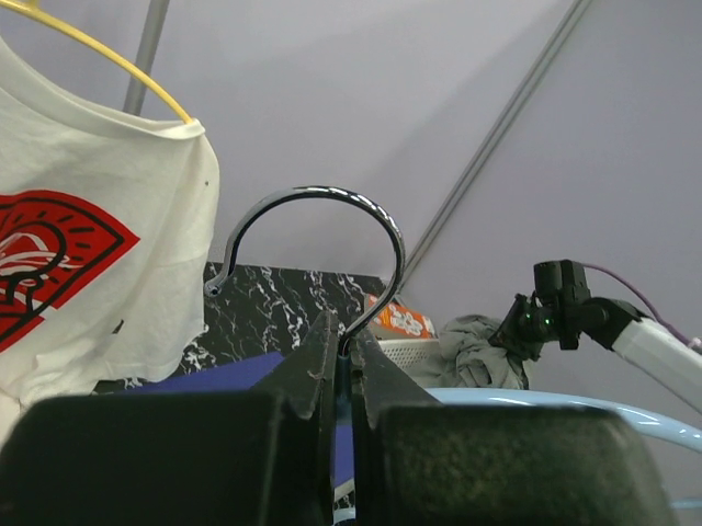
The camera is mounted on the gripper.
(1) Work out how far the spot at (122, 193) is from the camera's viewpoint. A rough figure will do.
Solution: 17 inches.
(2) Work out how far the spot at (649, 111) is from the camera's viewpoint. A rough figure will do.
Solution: 33 inches.
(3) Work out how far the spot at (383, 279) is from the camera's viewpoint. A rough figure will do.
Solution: 50 inches.
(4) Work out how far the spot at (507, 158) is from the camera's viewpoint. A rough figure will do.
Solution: 43 inches.
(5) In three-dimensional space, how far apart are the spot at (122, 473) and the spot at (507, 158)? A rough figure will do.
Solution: 46 inches.
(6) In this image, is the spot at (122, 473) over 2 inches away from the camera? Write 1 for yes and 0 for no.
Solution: 0
